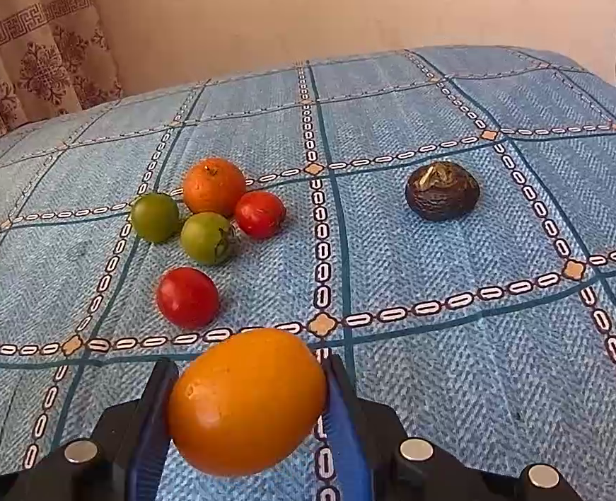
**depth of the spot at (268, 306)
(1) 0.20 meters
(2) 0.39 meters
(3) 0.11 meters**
(1)

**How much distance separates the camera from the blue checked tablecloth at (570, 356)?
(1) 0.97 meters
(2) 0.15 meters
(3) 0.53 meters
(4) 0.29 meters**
(2)

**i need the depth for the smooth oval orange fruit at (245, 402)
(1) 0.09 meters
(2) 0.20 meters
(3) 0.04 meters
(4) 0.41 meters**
(1)

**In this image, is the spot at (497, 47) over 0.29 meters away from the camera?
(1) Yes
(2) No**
(1)

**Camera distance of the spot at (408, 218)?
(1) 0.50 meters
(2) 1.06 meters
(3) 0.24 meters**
(3)

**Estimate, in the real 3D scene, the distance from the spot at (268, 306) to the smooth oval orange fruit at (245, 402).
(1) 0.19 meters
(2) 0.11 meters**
(2)

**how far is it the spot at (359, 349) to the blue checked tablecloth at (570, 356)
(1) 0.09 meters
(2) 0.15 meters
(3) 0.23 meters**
(1)

